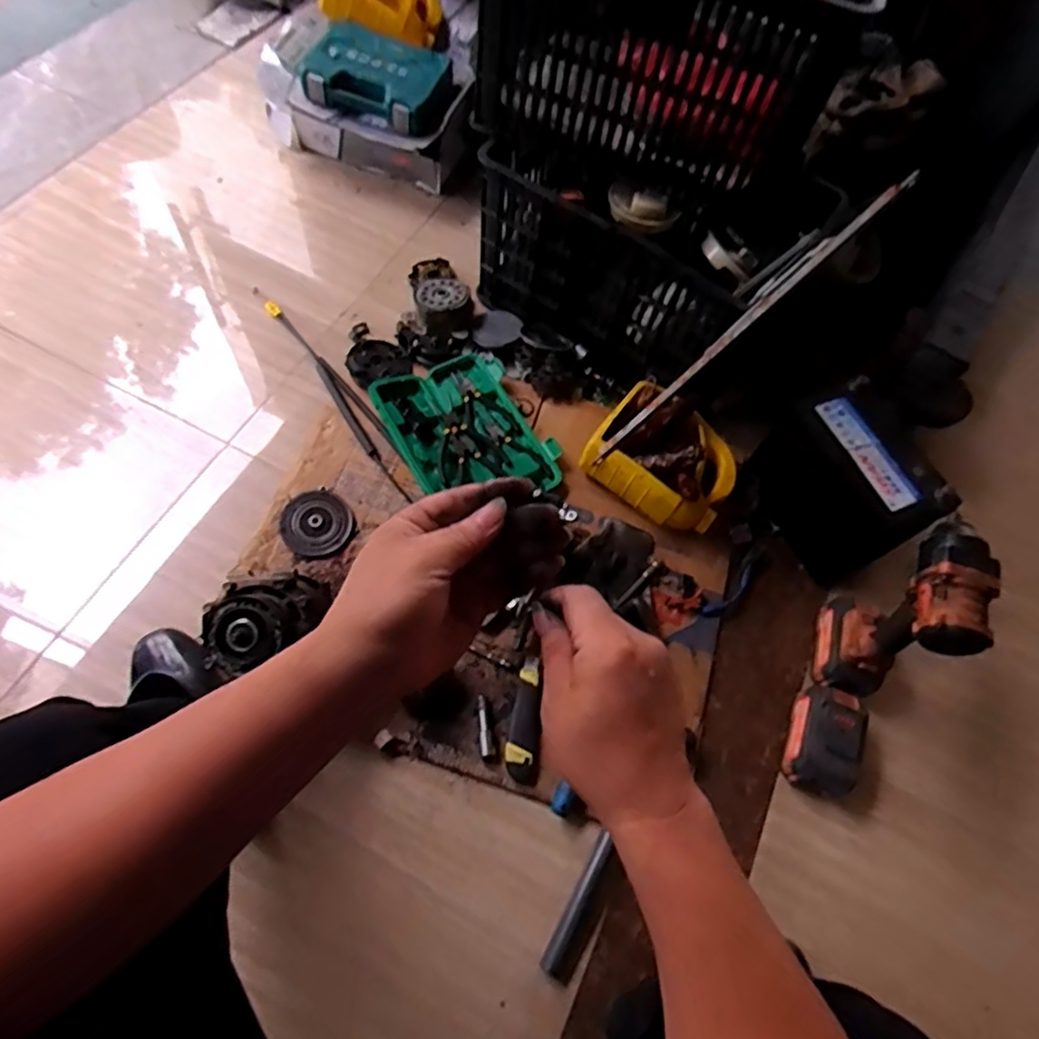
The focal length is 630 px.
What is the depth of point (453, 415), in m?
1.015
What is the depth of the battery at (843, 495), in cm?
95.4
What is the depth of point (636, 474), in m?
0.929
